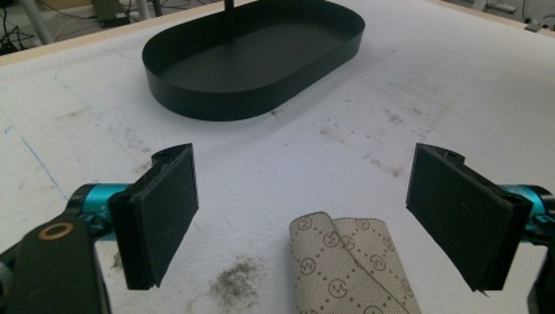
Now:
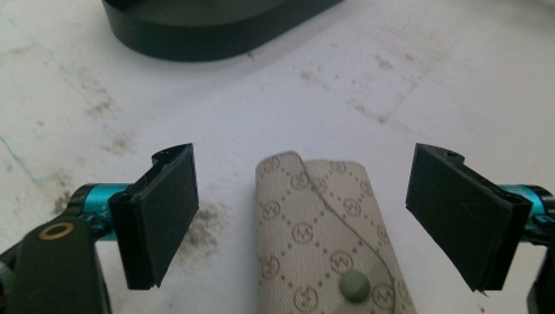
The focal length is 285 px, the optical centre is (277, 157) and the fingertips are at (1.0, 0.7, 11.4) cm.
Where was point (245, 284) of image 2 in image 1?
out of view
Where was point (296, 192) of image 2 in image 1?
[329, 250]
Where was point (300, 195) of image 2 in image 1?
[333, 253]
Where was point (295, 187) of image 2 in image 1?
[327, 245]
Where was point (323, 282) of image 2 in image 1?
out of view
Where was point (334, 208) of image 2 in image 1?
[362, 264]
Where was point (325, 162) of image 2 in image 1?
[351, 220]
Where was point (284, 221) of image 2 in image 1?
[320, 277]
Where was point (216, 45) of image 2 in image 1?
[245, 106]
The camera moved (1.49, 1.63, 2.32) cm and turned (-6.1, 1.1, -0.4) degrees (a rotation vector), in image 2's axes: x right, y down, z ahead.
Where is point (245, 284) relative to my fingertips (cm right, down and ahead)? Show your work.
In image 1: out of view, so can't triangulate
Depth ≈ 12.8 cm
Right of the camera = (x - centre x) · depth / focal length = (245 - 277) · 12.8 / 285 = -1.4 cm
Down from the camera = (y - centre y) · depth / focal length = (284 - 157) · 12.8 / 285 = 5.7 cm
Offset = (right, down, depth) - fingertips = (-1.4, 5.7, 12.8) - (1.0, 0.7, 11.4) = (-2.4, 5.0, 1.4) cm
Between the fingers? no
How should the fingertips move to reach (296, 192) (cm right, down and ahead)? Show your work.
In image 1: (329, 250)
Lens distortion: small
Corrected for the turn = (329, 250) rotated by (6.1, -1.1, 0.4) degrees = (321, 218)
Parallax in y = 218 - 192 = 26 px
Pixels from centre = 218 - 157 = 61 px
Depth = (focal length · move down - pixels from centre · move ahead) / parallax = (285 · 1.63 - 61 · 2.32) / 26 = (464.55 - 141.52) / 26 = 323.03 / 26 = 12.4 cm
Right of the camera = (x - centre x) · depth / focal length = (296 - 277) · 12.4 / 285 = 0.8 cm
Down from the camera = (y - centre y) · depth / focal length = (192 - 157) · 12.4 / 285 = 1.5 cm
Offset = (right, down, depth) - fingertips = (0.8, 1.5, 12.4) - (1.0, 0.7, 11.4) = (-0.2, 0.8, 1.0) cm
Between the fingers? maybe
